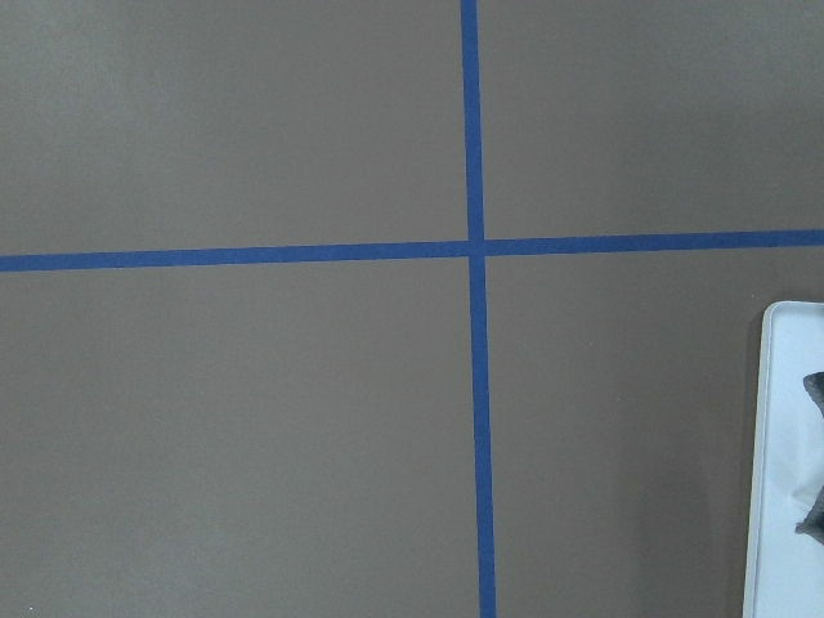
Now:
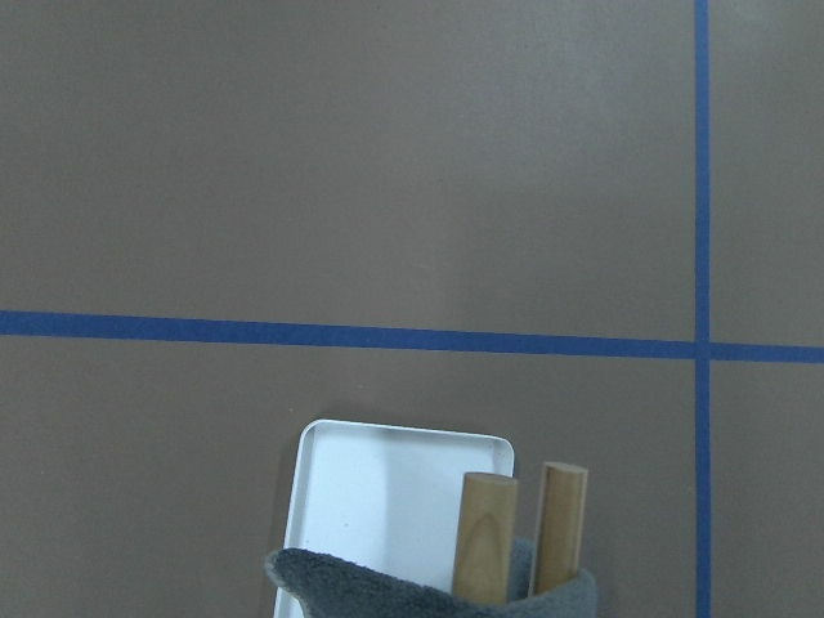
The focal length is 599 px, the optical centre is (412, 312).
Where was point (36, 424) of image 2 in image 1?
[582, 313]
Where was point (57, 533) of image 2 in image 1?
[603, 385]
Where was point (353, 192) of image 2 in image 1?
[786, 123]
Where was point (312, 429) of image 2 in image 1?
[775, 309]
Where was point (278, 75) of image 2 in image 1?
[719, 41]
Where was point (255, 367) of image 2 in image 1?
[724, 266]
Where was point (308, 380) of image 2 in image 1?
[764, 273]
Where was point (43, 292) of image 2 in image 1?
[577, 224]
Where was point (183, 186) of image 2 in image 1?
[659, 137]
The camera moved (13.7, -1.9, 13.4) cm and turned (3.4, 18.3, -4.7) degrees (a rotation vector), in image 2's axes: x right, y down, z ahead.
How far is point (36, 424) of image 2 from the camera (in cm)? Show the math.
Match in image 1: (582, 313)
Lens distortion: small
With the camera's turn undone = (582, 313) rotated by (-3.4, -18.3, 4.7) degrees = (385, 354)
Shift in x = 385 − 36 = 349 px
Pixels from centre = 385 − 412 = -27 px
Depth = (focal length × move right − pixels from centre × move ahead) ÷ shift = (599 × 13.7 − (-27) × 13.4) ÷ 349 = (8206.3 − (-361.8)) ÷ 349 = 8568.1 ÷ 349 = 24.6 cm
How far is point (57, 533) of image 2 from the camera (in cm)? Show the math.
Match in image 1: (603, 385)
Lens distortion: small
With the camera's turn undone = (603, 385) rotated by (-3.4, -18.3, 4.7) degrees = (399, 425)
Shift in x = 399 − 57 = 342 px
Pixels from centre = 399 − 412 = -13 px
Depth = (focal length × move right − pixels from centre × move ahead) ÷ shift = (599 × 13.7 − (-13) × 13.4) ÷ 342 = (8206.3 − (-174.2)) ÷ 342 = 8380.5 ÷ 342 = 24.5 cm
